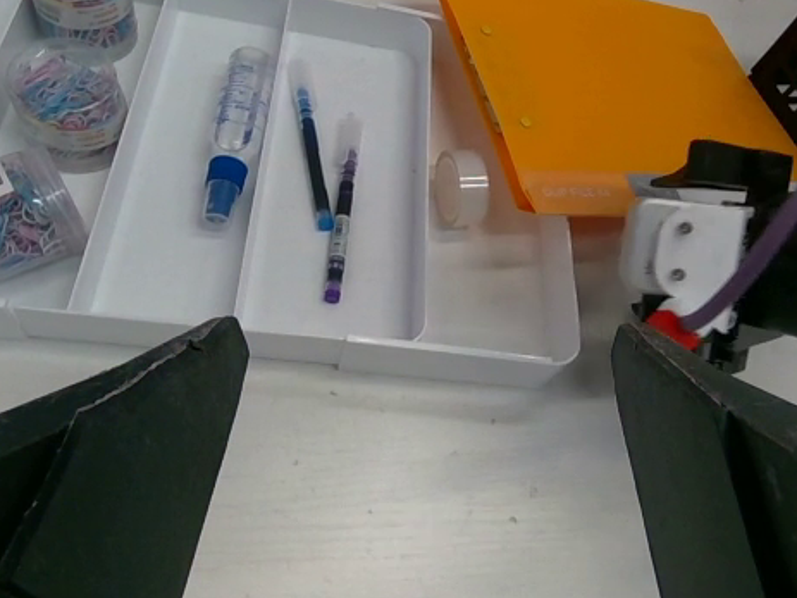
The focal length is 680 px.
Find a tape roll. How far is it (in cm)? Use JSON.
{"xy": [462, 185], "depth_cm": 42.0}
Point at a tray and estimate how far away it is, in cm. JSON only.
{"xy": [481, 354], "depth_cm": 37.0}
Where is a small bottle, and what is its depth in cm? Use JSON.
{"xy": [236, 133], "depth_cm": 41.5}
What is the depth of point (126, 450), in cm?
9.9
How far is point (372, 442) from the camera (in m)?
0.374
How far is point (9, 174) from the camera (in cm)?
33.9
